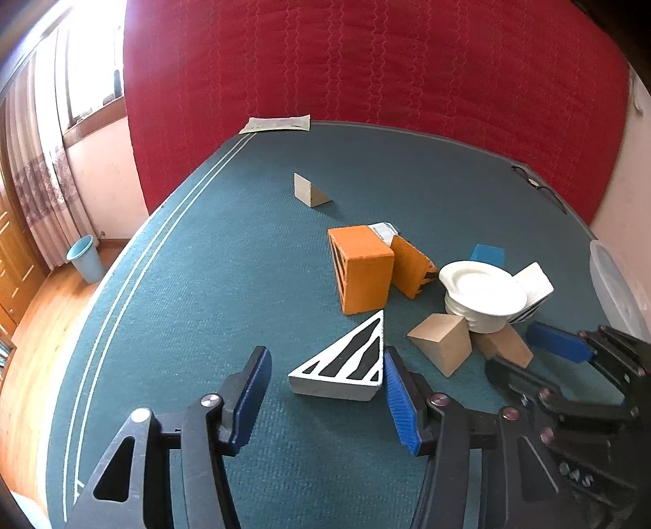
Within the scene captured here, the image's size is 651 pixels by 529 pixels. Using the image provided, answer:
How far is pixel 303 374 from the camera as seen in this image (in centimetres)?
10.9

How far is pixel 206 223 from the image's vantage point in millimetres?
216

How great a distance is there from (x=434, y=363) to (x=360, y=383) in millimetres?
58

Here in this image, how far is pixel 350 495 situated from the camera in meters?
0.087

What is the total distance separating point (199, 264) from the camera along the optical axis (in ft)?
0.592

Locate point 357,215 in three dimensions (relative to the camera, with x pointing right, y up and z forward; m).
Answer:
(0.028, 0.066, 0.229)

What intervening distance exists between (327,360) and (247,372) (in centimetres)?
3.8

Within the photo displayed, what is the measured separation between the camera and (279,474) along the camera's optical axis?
93mm

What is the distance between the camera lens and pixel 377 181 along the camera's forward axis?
11.09 inches

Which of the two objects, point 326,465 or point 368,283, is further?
point 368,283

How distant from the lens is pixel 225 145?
36.4cm

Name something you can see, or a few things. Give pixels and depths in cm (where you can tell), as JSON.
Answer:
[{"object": "plain wooden wedge", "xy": [309, 191], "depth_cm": 21.8}, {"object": "orange wedge", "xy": [411, 264], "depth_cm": 15.0}, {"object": "orange cuboid", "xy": [362, 269], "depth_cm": 13.9}, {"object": "paper", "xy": [276, 123], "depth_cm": 43.5}, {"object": "blue bin", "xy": [85, 259]}]

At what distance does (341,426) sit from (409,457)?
1.55 inches

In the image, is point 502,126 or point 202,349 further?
point 502,126

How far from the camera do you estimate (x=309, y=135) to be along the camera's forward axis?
1.304 ft

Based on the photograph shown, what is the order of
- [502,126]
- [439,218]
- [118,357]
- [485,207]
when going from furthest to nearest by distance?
[502,126]
[485,207]
[439,218]
[118,357]

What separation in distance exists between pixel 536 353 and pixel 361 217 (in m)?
0.193

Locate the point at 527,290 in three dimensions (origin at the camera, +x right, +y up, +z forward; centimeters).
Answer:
(14.8, -0.3, 14.4)
